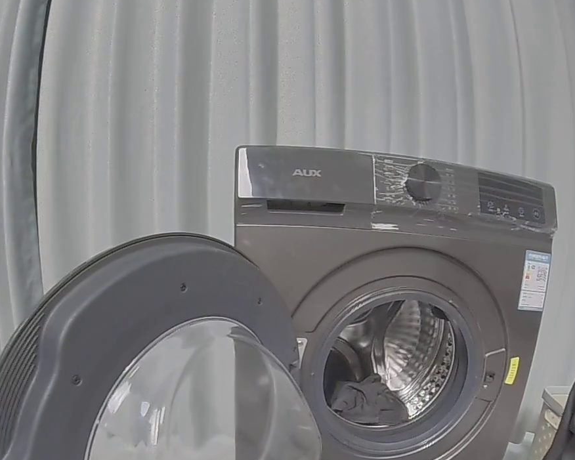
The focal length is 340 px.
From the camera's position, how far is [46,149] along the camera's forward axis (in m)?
0.906

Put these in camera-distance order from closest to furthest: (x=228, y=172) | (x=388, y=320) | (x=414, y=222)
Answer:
(x=414, y=222), (x=388, y=320), (x=228, y=172)

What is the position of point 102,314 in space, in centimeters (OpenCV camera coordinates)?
(-14.3, 5.9, 23.5)

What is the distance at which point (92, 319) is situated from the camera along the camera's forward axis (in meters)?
0.228

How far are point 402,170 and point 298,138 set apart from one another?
1.778 ft

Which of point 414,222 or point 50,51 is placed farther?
point 50,51

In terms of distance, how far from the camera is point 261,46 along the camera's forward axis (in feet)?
3.319

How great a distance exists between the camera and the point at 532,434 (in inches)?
40.17

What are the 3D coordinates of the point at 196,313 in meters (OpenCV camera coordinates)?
(-0.090, 0.081, 0.324)

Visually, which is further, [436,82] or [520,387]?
[436,82]

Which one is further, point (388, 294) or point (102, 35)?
point (102, 35)

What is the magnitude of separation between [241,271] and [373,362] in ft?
2.014

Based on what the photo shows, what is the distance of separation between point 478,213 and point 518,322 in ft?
0.754

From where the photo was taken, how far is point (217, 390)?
346 mm

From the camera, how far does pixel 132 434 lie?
0.740 feet

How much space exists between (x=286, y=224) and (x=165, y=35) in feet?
2.602

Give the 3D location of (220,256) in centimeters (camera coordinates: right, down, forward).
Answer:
(-7.0, 2.7, 35.9)

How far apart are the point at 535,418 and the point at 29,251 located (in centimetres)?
190.6

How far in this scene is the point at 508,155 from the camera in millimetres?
1043

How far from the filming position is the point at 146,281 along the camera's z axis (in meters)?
0.275

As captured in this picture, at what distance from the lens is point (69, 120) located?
946 millimetres

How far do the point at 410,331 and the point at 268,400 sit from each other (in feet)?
1.979

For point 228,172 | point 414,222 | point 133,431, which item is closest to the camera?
point 133,431
